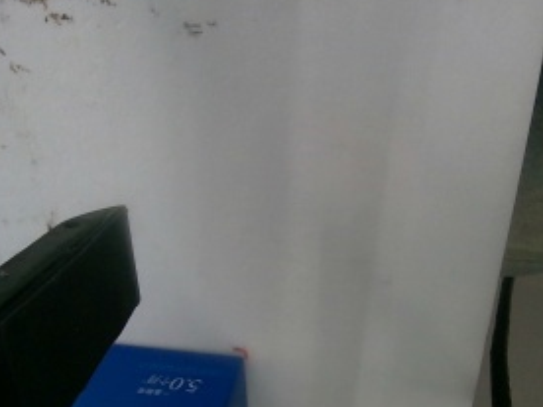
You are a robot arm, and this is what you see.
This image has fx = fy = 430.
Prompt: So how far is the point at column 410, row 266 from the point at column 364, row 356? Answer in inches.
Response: The point at column 410, row 266 and the point at column 364, row 356 sit about 2.6 inches from each other.

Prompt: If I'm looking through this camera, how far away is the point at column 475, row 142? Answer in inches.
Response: The depth of the point at column 475, row 142 is 7.8 inches.

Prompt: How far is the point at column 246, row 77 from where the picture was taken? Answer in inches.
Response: The point at column 246, row 77 lies at roughly 8.2 inches from the camera.

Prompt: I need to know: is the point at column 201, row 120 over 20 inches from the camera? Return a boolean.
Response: False

